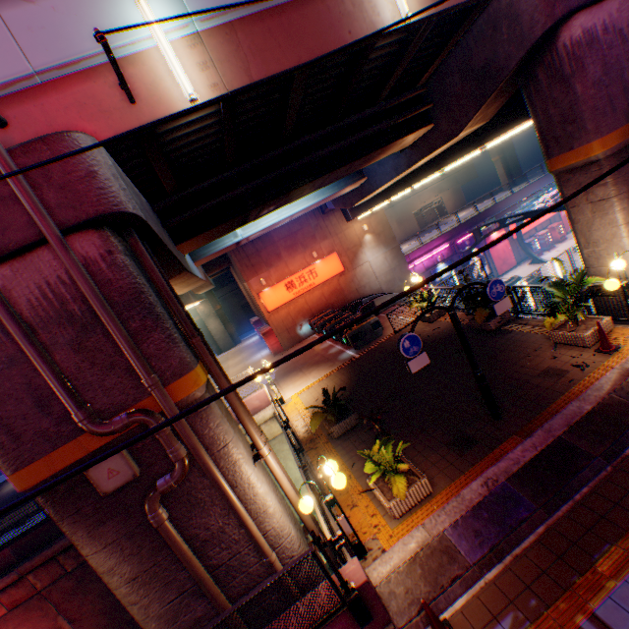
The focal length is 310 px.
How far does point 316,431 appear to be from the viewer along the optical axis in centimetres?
1128

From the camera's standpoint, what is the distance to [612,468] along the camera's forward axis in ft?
18.9

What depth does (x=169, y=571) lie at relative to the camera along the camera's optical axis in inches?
223

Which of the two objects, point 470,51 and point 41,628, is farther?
point 41,628

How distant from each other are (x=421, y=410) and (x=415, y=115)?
9.89 m

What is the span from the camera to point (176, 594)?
18.7 ft

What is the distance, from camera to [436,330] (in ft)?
46.5

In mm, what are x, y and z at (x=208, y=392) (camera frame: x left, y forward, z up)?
(2018, 6008, -1493)

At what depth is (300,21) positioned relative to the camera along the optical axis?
20.6 feet

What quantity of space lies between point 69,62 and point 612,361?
42.4ft

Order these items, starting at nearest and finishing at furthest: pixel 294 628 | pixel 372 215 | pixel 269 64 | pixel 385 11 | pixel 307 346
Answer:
pixel 307 346, pixel 294 628, pixel 269 64, pixel 385 11, pixel 372 215

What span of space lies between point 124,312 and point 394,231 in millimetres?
52319

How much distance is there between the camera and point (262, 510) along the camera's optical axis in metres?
6.08

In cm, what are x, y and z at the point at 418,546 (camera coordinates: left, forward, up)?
(-194, 590, -436)

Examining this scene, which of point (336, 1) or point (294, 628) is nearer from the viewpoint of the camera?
point (294, 628)

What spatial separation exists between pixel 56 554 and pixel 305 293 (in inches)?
735

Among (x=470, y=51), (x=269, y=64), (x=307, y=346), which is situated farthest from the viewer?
(x=470, y=51)

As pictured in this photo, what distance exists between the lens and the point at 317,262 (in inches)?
929

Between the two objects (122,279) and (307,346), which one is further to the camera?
(122,279)

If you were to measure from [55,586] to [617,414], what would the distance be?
67.9 ft

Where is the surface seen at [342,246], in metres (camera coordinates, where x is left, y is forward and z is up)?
(-2.16, 24.23, 5.26)

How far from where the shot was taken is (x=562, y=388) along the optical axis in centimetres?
775

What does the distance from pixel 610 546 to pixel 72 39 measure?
38.8ft
